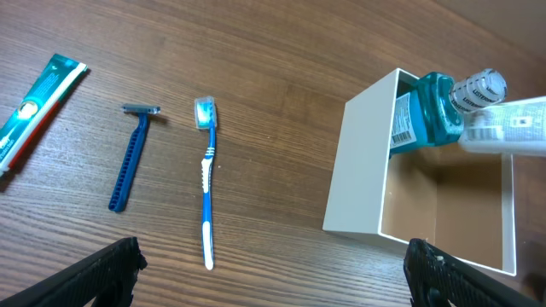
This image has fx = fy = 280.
Relative to the gripper in the camera image, which side does the teal toothpaste tube occupy, right or left? Return JSON. Answer: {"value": "left"}
After img = np.fliplr(img), which side of the bottle located at [431, 107] is the teal toothpaste tube on, left or right? Return JSON. Answer: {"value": "right"}
Fill the blank with left or right so the sentence is incorrect for the camera view: 'The gripper is not to the ___ of the bottle located at [431, 107].'
Return JSON. Answer: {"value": "left"}
